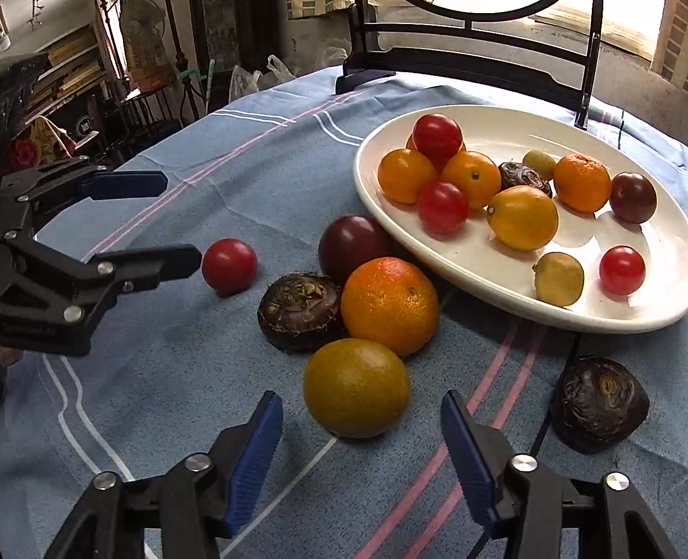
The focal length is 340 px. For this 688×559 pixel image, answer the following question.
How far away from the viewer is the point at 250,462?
7.6 centimetres

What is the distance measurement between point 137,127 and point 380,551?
381.8 centimetres

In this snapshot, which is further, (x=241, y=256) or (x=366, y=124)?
(x=366, y=124)

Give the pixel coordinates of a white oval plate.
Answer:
(660, 316)

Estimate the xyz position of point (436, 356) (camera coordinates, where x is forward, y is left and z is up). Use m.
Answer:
(0.145, -0.041, -0.034)

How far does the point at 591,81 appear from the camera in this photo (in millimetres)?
275

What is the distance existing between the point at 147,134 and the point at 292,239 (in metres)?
3.250

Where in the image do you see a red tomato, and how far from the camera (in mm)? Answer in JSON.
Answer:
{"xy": [230, 264], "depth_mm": 172}

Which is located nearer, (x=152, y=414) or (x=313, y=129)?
(x=152, y=414)

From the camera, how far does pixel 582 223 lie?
189 mm

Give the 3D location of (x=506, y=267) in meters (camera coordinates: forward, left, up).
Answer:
(0.168, -0.088, 0.008)

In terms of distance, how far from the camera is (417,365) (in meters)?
0.142

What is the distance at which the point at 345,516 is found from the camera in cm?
9.9

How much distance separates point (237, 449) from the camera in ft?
0.254

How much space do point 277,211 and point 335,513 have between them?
0.194 meters

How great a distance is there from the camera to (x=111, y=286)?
0.110 m

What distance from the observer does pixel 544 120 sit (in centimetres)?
25.6

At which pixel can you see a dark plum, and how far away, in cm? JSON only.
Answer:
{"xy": [353, 245], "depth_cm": 15.8}

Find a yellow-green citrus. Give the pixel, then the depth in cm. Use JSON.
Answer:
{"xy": [356, 387], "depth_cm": 10.6}

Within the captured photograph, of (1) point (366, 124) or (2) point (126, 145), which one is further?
(2) point (126, 145)

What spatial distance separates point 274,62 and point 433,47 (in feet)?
1.921
